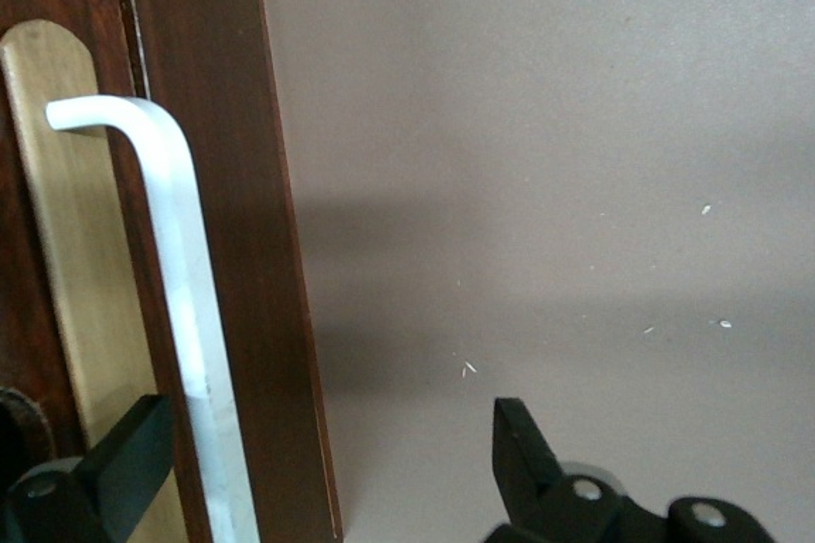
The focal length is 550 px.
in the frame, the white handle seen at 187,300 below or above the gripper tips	above
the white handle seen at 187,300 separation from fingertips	61 mm
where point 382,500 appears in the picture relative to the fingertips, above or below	below
